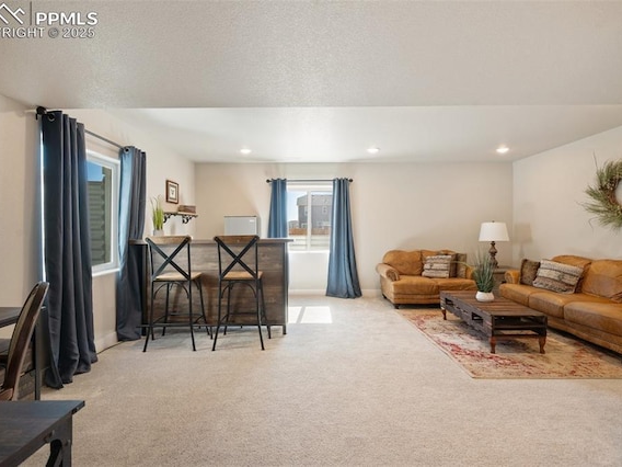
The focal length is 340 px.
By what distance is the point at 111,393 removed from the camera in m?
2.53

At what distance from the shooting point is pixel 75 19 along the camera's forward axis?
1.60m

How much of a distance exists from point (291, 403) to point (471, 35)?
249cm

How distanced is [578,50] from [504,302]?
2842 millimetres

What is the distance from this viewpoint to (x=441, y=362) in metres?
3.11

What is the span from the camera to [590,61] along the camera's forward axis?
6.41ft

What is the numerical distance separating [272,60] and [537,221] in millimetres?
5463

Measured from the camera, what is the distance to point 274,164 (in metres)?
6.35

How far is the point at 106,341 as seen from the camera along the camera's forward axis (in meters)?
3.51

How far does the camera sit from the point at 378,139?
4.70 meters

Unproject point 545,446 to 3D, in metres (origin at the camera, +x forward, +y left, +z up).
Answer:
(1.88, -1.32, -1.20)

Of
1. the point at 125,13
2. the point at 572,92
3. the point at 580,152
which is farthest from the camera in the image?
the point at 580,152

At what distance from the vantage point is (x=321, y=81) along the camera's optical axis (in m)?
2.23

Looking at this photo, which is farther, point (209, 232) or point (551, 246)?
point (209, 232)

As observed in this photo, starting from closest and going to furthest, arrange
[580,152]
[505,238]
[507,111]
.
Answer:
[507,111], [580,152], [505,238]

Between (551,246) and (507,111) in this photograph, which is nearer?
(507,111)

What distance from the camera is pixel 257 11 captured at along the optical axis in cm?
154

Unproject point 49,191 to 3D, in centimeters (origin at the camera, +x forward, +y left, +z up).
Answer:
(267, 208, 34)

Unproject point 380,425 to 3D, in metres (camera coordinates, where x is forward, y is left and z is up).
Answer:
(2.08, -0.43, -1.19)

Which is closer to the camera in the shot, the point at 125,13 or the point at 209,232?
the point at 125,13

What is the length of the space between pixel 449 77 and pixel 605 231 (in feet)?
12.0

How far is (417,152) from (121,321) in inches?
190

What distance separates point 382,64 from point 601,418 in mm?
2641
